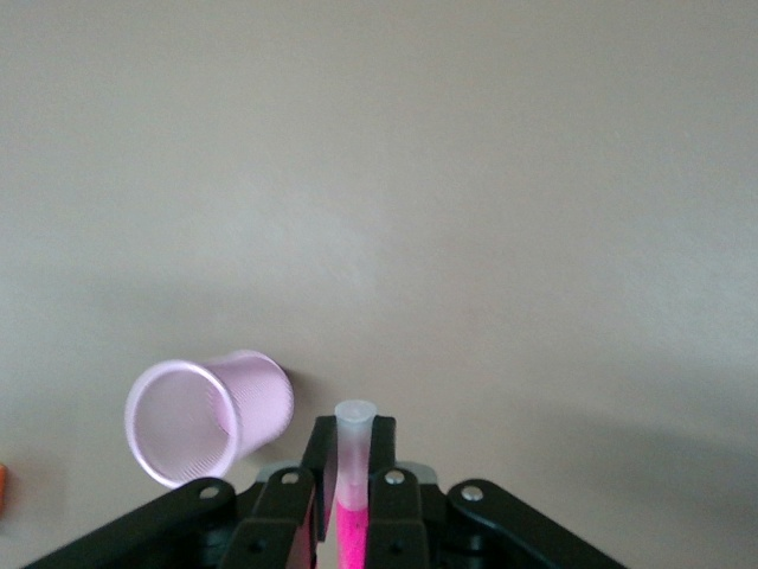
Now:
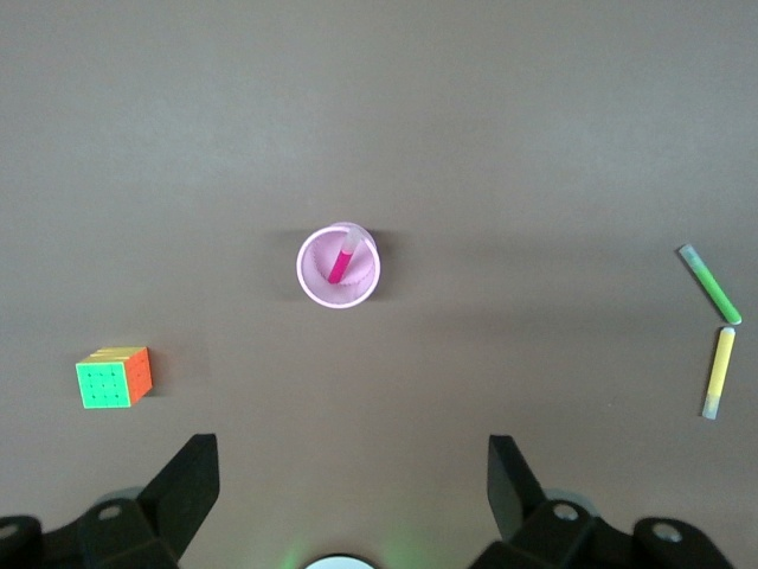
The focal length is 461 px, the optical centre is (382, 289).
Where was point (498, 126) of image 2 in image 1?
[484, 247]
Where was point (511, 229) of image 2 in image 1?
[490, 405]
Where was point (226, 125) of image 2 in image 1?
[143, 206]
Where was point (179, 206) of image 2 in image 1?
[76, 295]
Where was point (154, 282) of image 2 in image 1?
[31, 382]
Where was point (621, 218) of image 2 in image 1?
[686, 423]
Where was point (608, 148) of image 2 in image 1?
[665, 304]
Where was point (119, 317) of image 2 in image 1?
out of view
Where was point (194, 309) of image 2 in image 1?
[64, 426]
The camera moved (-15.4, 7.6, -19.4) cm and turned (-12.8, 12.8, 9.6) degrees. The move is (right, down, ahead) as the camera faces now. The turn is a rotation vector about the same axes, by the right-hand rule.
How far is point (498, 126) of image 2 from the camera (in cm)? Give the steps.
Same point in image 1: (484, 247)
Lens distortion: small
Corrected for the turn = (484, 247) rotated by (12.8, -12.8, -9.6) degrees = (364, 133)
Parallax in x = 364 - 498 = -134 px
Pixels from centre = 364 - 382 = -18 px
Depth = (focal length * move right - pixels from centre * move ahead) / parallax = (461 * (-15.4) - (-18) * (-19.4)) / (-134) = (-7099.4 - 349.2) / (-134) = -7448.6 / (-134) = 55.6 cm
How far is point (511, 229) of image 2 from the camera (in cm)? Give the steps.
Same point in image 1: (490, 405)
Lens distortion: small
Corrected for the turn = (490, 405) rotated by (12.8, -12.8, -9.6) degrees = (392, 288)
Parallax in x = 392 - 511 = -119 px
Pixels from centre = 392 - 382 = 10 px
Depth = (focal length * move right - pixels from centre * move ahead) / parallax = (461 * (-15.4) - 10 * (-19.4)) / (-119) = (-7099.4 - (-194)) / (-119) = -6905.4 / (-119) = 58.0 cm
